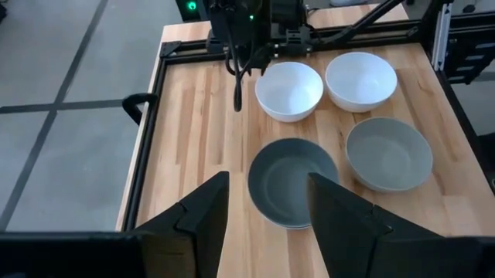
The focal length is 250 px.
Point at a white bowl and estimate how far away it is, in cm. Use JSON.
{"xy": [360, 74], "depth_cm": 63.0}
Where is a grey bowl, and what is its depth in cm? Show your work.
Pixel: (291, 157)
Edge pixels: (265, 216), (313, 143)
Span in the image = √((313 - 265)² + (216 - 143)²) = 87 px
Actual span ≈ 16.6 cm
Depth = focal length · actual span / span in the image = 250 · 16.6 / 87 = 47.7 cm
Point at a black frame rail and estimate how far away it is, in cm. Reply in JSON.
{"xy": [472, 31], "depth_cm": 66.2}
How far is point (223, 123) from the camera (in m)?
0.64
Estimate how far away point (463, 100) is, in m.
1.58
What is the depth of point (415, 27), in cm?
67.9
